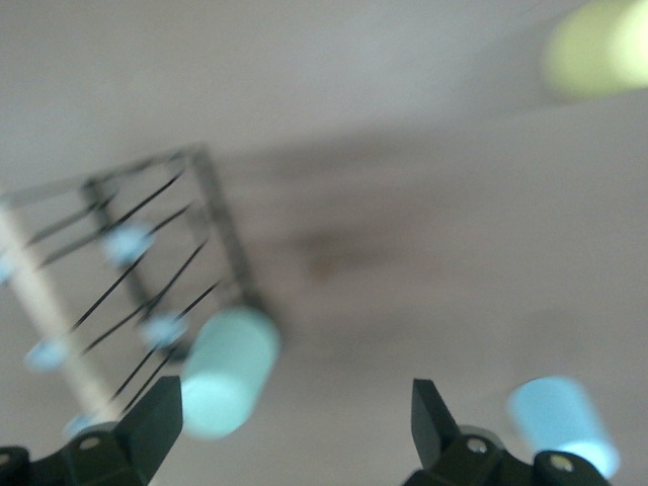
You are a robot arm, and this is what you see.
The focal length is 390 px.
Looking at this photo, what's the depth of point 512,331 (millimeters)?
Around 412 mm.
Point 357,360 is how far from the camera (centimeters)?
Around 44.5 cm.
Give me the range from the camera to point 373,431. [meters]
Around 0.479 m.
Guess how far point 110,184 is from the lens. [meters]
Around 0.400 m.
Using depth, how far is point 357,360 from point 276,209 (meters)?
Around 0.195 m.
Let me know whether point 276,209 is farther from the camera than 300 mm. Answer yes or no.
Yes.
